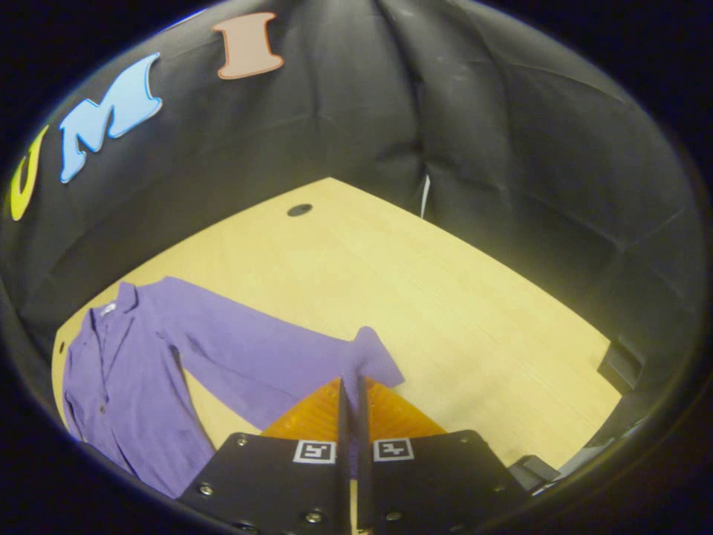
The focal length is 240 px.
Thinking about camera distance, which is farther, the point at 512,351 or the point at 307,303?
the point at 307,303

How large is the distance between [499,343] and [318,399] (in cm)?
17.9

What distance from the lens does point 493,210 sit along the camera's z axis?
479mm

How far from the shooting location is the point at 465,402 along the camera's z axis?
0.154 meters

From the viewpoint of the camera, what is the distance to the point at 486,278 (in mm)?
254

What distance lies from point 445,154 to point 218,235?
0.557 m

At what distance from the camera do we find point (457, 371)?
179 millimetres

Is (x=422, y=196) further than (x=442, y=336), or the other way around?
(x=422, y=196)

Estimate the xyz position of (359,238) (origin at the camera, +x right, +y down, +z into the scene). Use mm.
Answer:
(4, -49, 348)

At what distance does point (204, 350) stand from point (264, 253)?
0.194 meters

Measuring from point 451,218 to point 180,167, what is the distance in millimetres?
680

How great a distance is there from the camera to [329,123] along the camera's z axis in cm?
48.0

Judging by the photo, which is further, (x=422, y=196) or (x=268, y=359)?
(x=422, y=196)

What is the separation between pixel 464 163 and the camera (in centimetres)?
46.4

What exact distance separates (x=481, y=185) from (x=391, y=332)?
454mm

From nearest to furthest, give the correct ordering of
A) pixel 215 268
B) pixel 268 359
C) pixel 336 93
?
1. pixel 268 359
2. pixel 215 268
3. pixel 336 93

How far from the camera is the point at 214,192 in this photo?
461 mm

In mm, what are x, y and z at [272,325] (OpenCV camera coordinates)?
(-88, 69, 231)

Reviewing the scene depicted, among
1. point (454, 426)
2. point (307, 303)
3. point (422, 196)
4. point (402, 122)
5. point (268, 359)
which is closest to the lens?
point (454, 426)

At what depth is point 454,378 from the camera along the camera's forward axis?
0.174 meters

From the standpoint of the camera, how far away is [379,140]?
0.510 m

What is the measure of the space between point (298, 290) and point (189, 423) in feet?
0.732

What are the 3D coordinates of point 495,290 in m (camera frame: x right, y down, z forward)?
(0.159, 0.028, 0.239)
